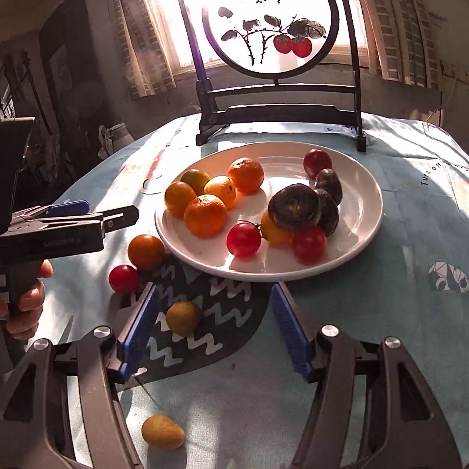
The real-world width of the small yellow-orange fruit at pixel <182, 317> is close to 2.6cm.
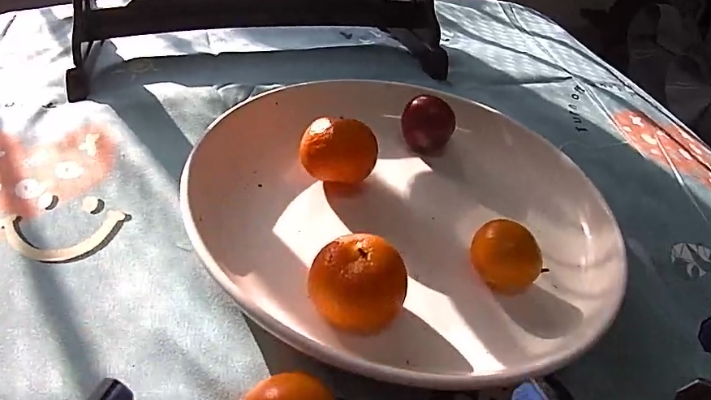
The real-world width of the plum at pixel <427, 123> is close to 3.8cm.
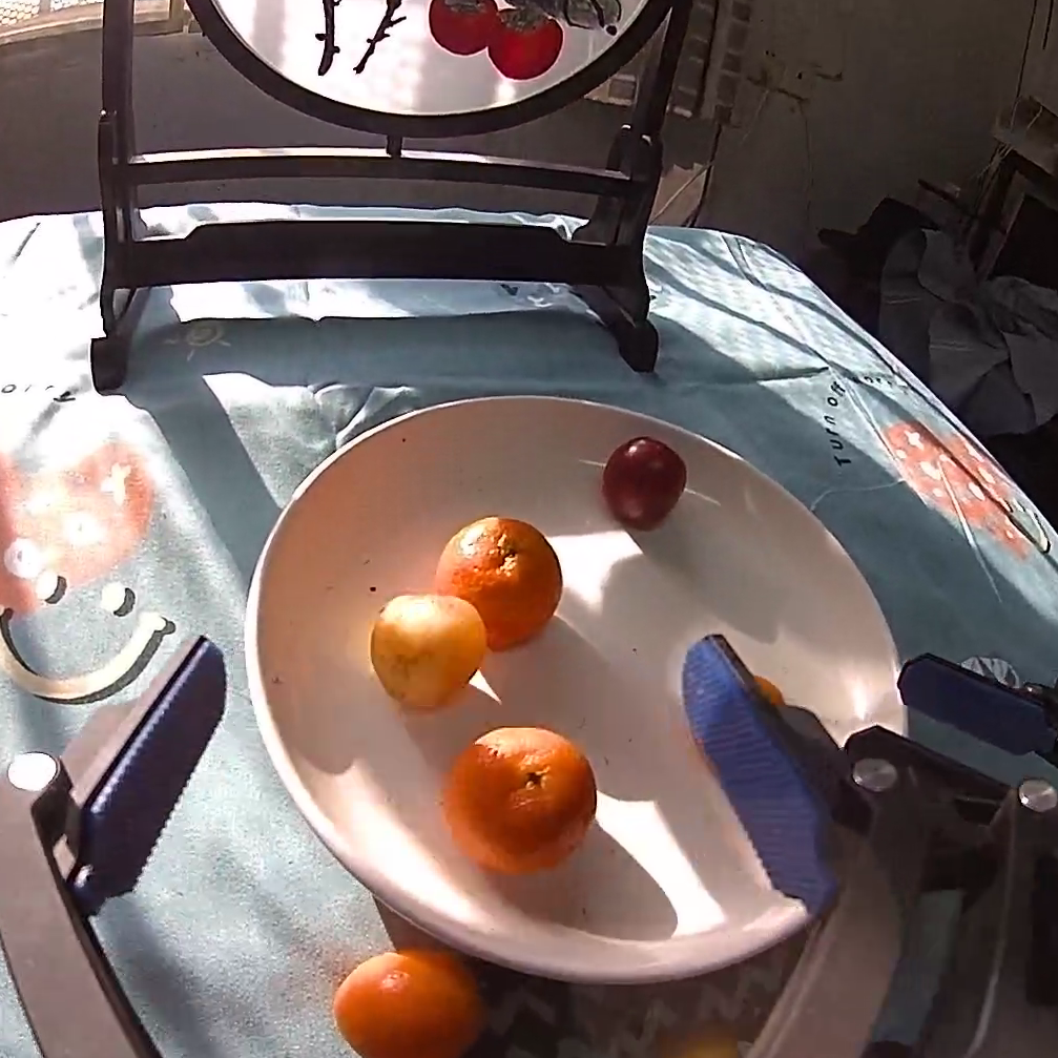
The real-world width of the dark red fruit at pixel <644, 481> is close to 3.8cm.
